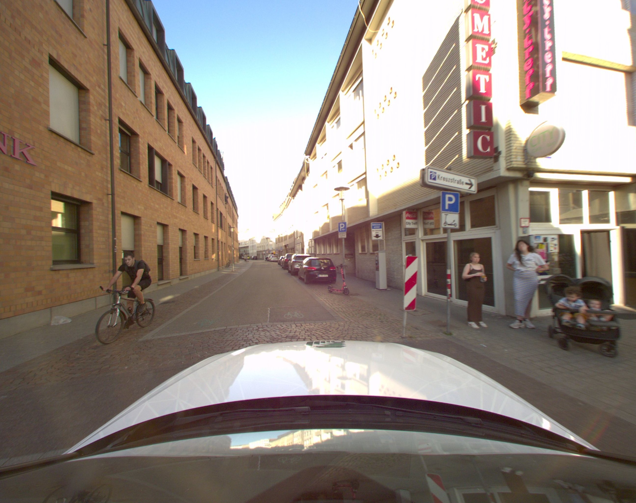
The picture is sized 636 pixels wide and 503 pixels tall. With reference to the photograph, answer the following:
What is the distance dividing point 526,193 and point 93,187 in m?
12.6

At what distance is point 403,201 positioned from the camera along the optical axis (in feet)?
29.7

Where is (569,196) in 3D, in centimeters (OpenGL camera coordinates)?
(776, 165, -746)

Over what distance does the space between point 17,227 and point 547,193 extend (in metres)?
12.7

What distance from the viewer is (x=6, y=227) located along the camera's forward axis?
535 centimetres

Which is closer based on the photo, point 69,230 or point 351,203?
point 69,230

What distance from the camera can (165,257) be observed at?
13.8 m

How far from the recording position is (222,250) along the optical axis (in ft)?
102

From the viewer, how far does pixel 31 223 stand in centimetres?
587

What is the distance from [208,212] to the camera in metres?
23.1

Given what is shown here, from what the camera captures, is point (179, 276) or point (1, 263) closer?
point (1, 263)

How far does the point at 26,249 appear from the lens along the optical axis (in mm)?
5736

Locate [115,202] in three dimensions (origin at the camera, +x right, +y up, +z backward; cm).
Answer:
(-768, 175, -884)

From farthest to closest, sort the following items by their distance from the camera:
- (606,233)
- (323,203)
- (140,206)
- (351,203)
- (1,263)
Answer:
(323,203), (351,203), (140,206), (606,233), (1,263)

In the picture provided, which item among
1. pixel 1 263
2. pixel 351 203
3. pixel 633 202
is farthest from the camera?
pixel 351 203

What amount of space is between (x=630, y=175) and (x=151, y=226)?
1711cm

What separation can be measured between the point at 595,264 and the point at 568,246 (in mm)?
1212

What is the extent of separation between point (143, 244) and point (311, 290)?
813 cm

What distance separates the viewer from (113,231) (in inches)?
353

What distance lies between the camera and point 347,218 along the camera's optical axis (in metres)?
14.7

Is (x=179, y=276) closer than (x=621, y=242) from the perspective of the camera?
No

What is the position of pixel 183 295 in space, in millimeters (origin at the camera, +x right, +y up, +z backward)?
(-6258, -2030, -10732)

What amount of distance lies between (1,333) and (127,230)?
236 inches
